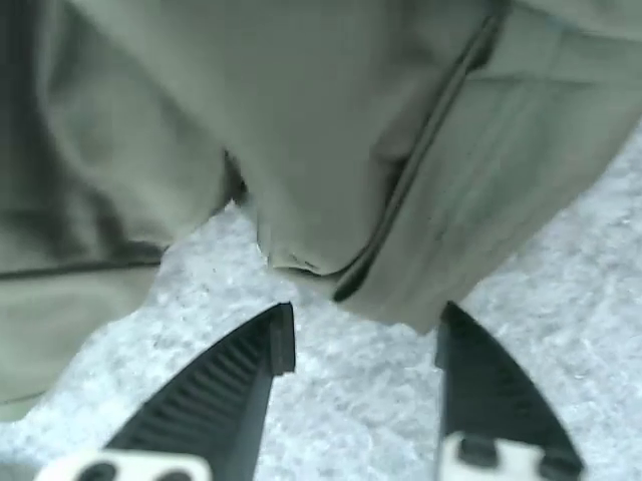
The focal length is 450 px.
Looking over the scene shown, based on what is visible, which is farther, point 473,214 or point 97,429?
point 97,429

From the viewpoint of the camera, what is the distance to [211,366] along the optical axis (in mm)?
104

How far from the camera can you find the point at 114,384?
18.3cm

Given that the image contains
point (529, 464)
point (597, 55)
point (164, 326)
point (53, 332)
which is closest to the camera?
point (529, 464)

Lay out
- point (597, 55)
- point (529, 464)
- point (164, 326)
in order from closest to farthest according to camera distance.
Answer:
point (529, 464)
point (597, 55)
point (164, 326)

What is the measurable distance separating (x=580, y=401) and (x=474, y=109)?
140 millimetres

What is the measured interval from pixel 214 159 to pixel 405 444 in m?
0.149

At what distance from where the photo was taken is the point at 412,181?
0.431ft

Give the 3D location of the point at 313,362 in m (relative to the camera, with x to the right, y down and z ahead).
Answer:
(-0.002, 0.048, 0.181)

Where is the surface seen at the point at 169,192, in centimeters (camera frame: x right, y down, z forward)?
(-4.3, -1.4, 13.0)

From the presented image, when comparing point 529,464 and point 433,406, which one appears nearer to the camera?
point 529,464

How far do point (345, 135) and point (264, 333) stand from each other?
0.055m

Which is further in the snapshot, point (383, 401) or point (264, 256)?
point (383, 401)

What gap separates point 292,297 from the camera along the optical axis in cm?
16.9

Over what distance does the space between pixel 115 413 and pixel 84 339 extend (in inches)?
1.69

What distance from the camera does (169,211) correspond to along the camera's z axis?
0.445 ft

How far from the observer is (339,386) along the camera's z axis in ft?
0.610

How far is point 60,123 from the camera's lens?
116 mm

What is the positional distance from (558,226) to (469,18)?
8.0cm

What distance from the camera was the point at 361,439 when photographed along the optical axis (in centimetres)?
19.8

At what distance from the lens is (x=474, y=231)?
0.439ft

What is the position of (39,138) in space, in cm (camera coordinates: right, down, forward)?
(-7.0, -2.6, 11.4)

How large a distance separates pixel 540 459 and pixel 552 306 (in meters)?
0.111
